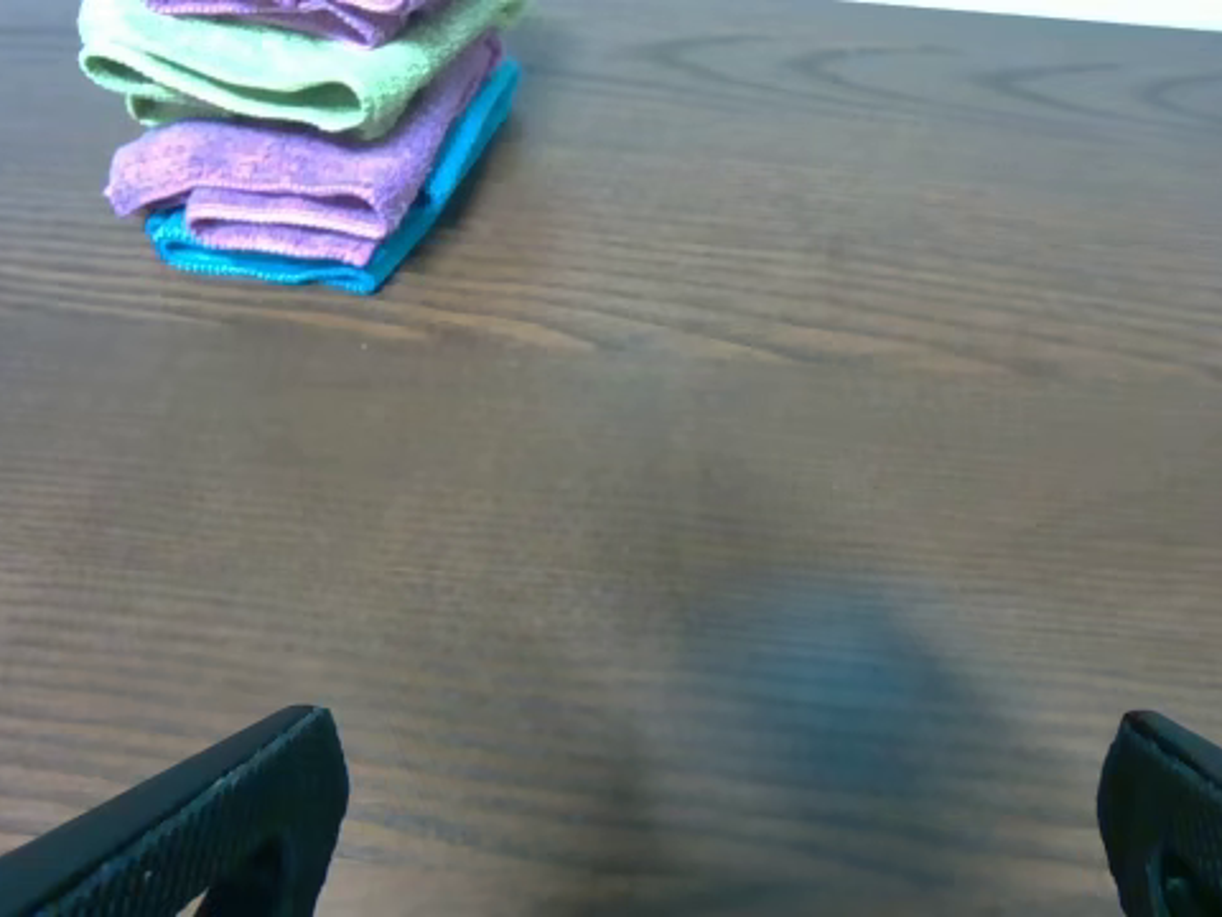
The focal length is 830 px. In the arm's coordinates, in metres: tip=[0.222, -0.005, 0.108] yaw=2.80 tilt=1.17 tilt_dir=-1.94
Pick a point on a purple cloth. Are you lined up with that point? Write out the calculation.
Purple cloth: at (299, 192)
Spot straight below the gripper: below the image
Gap right in the image ≈ -0.148 m
Gap up in the image ≈ 0.233 m
Image right, in the arm's axes = (cos(yaw), sin(yaw)) = (cos(2.80), sin(2.80)) = (-0.942, 0.335)
Image up, in the arm's axes = (-sin(yaw), cos(yaw)) = (-0.335, -0.942)
Move = gap right · image right + gap up · image up = -0.148 · (-0.942, 0.335) + 0.233 · (-0.335, -0.942) = (0.061, -0.269) m
New position = tip + move = (0.222, -0.005) + (0.061, -0.269) = (0.283, -0.274) m
Length of the move = √(0.061² + (-0.269)²) = 0.276 m
Lined up (within 0.02 m)? 0.276 ≥ 0.02, so no
